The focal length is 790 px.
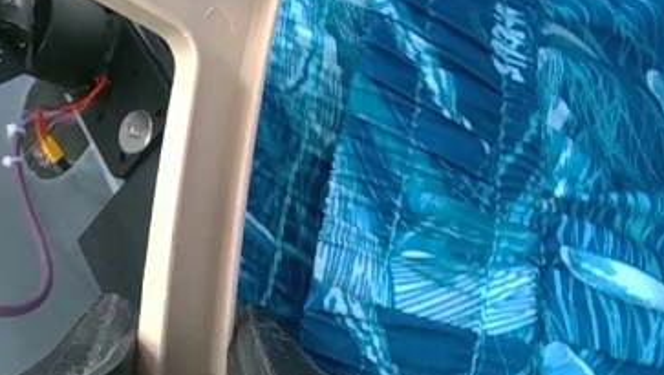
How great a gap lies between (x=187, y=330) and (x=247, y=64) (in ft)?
0.162

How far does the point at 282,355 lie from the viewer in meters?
0.105

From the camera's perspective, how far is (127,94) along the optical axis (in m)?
0.516

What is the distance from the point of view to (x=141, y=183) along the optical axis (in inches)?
19.51

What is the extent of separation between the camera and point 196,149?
5.09 inches

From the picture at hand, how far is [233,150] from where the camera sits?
0.136 meters

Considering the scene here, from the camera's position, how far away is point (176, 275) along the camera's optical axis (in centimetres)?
12.1

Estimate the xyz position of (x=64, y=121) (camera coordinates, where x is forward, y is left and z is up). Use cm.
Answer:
(54.9, 19.3, 4.8)

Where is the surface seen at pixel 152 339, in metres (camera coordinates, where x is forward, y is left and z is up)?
(0.113, 0.027, -0.022)

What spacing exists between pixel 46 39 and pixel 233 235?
0.402 m

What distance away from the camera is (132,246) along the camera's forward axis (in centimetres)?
48.9

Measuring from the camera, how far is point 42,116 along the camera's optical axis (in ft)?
1.825

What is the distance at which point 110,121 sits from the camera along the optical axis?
20.51 inches

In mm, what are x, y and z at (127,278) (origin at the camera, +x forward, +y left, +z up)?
(483, 130, -58)
